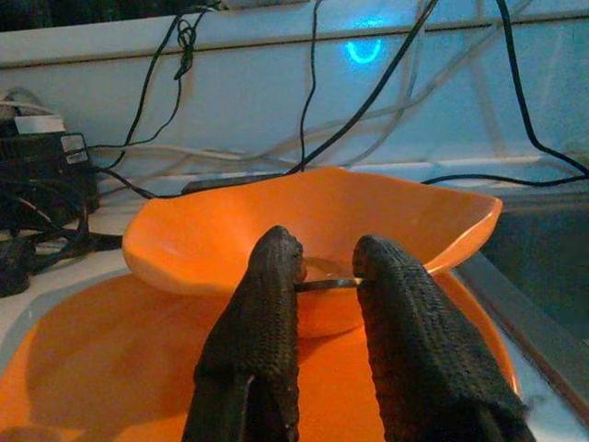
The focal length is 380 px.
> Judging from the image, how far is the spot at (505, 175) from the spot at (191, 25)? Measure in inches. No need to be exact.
Approx. 17 in.
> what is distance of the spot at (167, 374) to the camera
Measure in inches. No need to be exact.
Approx. 7 in.
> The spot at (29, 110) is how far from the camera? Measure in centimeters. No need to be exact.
Approx. 51 cm.
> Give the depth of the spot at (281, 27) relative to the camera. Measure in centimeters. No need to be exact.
Approx. 44 cm.
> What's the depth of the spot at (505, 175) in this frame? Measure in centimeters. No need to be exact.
Approx. 49 cm.
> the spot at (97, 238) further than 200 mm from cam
Yes.
